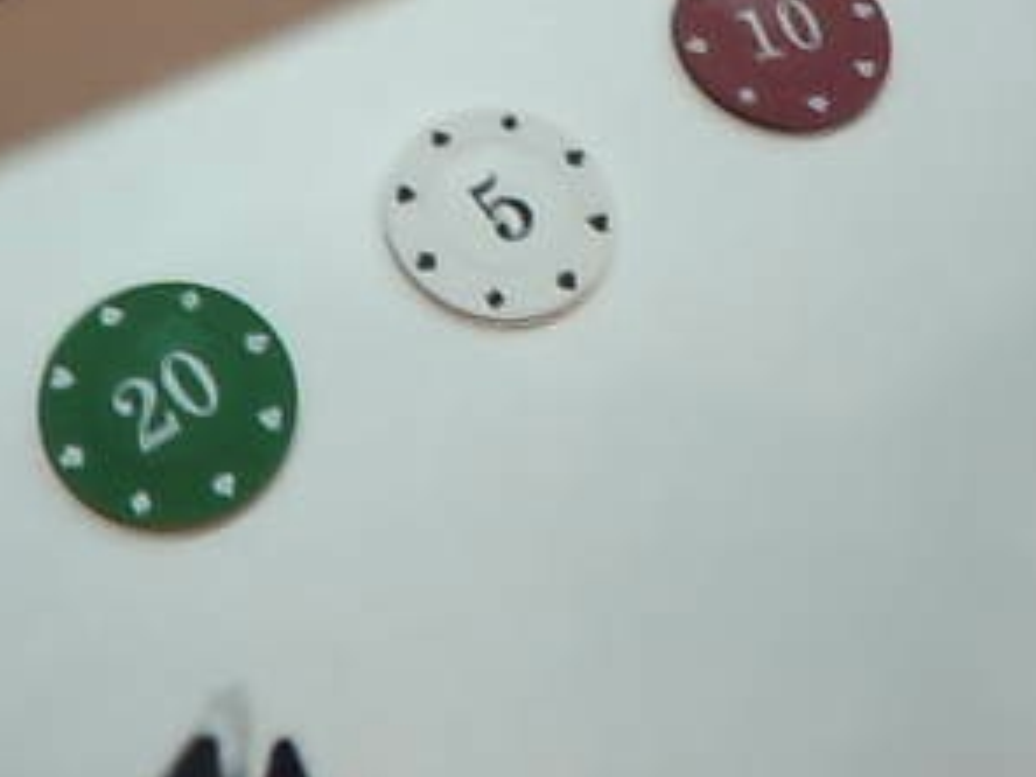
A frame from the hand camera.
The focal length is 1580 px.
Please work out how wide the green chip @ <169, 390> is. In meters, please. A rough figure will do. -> 0.04 meters.
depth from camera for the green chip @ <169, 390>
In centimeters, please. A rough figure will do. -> 24 centimeters.
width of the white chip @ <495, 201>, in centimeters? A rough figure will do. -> 4 centimeters.
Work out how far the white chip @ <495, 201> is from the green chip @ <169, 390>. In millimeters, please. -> 62 millimeters.
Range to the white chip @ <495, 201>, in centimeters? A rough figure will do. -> 26 centimeters.
